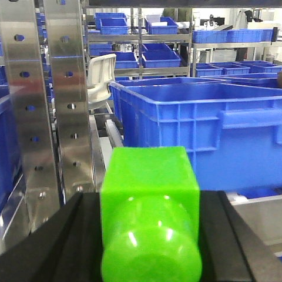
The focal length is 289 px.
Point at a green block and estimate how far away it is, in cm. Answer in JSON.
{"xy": [149, 188], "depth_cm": 8.8}
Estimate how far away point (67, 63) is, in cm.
41.0
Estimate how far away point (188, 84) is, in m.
0.883
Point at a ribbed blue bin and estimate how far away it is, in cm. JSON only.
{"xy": [222, 123], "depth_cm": 43.6}
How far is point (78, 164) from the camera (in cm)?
45.4
